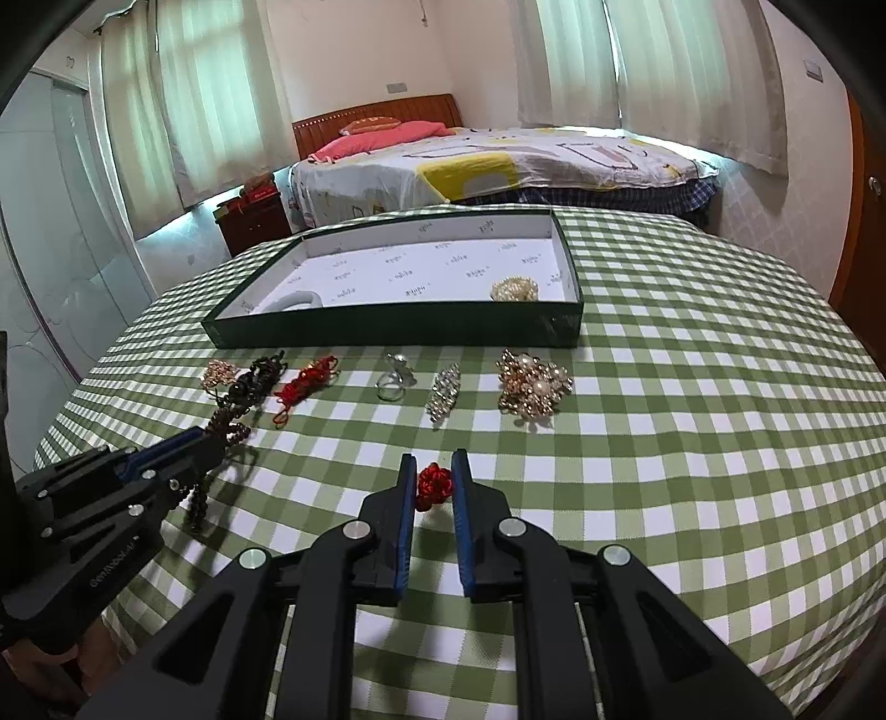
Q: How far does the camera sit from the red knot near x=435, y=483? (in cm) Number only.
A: 12.4
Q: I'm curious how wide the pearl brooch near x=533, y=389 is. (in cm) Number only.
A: 3.8
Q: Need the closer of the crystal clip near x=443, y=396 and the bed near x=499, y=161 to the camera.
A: crystal clip
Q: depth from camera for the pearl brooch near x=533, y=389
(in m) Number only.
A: 0.174
